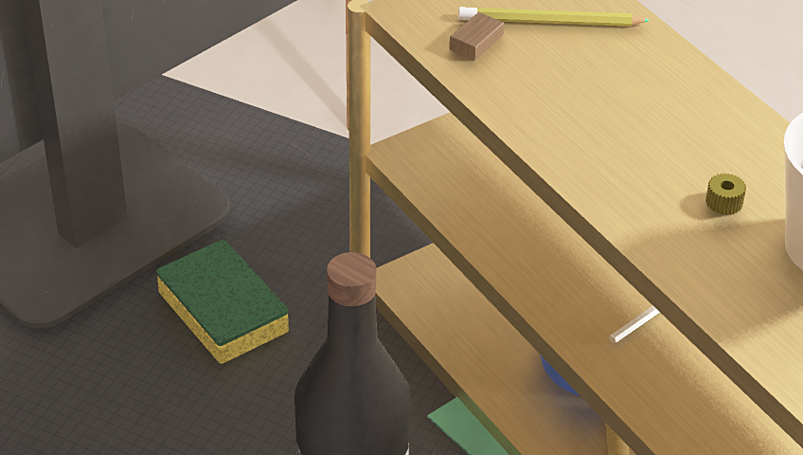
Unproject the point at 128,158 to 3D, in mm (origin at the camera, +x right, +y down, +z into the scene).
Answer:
(-243, -61, 1637)

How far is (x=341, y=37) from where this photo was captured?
3.289m

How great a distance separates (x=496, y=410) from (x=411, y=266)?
0.171 meters

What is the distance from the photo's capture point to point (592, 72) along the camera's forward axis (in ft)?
4.203

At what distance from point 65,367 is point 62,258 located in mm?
116

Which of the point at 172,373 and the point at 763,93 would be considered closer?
the point at 172,373

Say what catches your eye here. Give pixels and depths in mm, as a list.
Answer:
- gear (725, 193): 1168 mm
- sponge (223, 300): 1484 mm

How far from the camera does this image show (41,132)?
148.9cm

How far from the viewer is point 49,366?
146.6 cm

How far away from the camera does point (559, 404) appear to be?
1.420 meters

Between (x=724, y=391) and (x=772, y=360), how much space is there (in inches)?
6.66

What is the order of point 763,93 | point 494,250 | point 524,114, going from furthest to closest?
1. point 763,93
2. point 494,250
3. point 524,114

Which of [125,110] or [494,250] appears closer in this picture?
[494,250]

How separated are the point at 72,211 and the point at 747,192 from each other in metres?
0.598

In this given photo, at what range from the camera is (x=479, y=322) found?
148.3cm

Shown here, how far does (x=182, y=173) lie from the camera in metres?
1.623

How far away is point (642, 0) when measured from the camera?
3.382 m

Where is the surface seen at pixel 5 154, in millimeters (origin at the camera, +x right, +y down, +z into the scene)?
(-317, -58, 1473)
